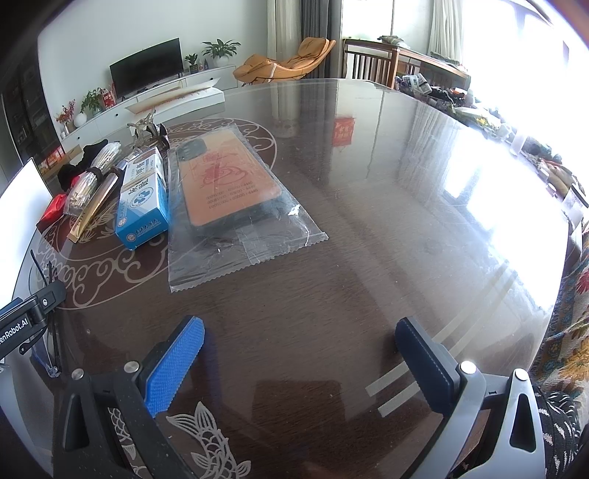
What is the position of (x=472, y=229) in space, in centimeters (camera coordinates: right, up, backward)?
(15.7, 2.1, -15.9)

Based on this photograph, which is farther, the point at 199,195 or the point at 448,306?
the point at 199,195

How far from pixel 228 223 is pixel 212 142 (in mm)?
138

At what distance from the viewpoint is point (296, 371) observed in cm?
10.1

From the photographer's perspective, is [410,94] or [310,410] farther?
[410,94]

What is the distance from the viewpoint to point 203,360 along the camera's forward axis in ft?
0.334

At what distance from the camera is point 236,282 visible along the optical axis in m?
0.131

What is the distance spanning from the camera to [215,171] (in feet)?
0.595

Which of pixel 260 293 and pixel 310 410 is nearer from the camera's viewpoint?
pixel 310 410

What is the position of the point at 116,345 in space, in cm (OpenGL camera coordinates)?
(-11.6, -5.8, -10.1)

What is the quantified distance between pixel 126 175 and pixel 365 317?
24.9 centimetres

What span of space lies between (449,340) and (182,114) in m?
0.521

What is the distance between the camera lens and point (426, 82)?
58.8 cm

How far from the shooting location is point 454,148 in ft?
0.867

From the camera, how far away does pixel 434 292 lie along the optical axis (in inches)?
4.92

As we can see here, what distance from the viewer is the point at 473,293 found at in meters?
0.123

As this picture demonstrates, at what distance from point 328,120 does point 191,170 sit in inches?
8.23

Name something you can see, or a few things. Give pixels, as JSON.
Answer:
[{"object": "clear bag", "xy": [228, 192]}]
